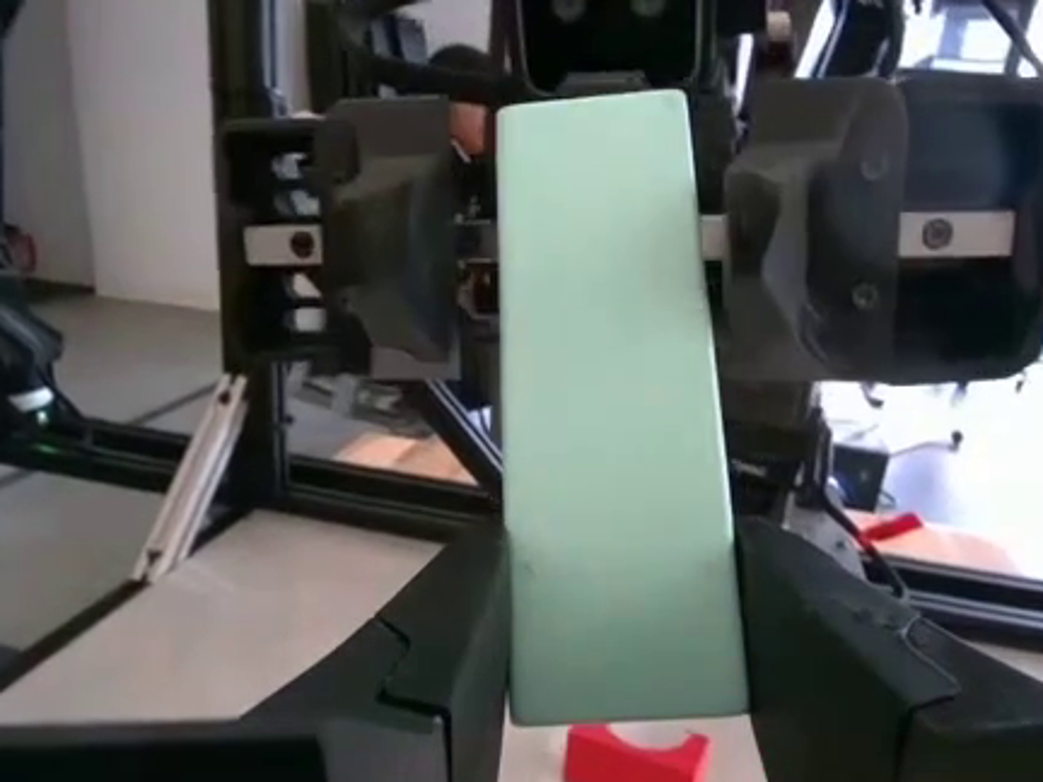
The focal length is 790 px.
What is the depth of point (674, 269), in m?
0.11
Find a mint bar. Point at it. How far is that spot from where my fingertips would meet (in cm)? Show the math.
Where the fingertips would meet: at (639, 562), depth: about 10.9 cm
Mint bar: at (612, 397), depth: about 10.7 cm
Ahead = object depth - fingertip depth = 10.7 - 10.9 = -0.2 cm
Right of the fingertips: about -0.4 cm
Down from the fingertips: about -2.3 cm
Total distance = sqrt(ahead^2 + right^2 + down^2) = sqrt((-0.2)^2 + (-0.4)^2 + (-2.3)^2) = 2.3 cm
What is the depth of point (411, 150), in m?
0.15
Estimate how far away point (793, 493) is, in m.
0.54
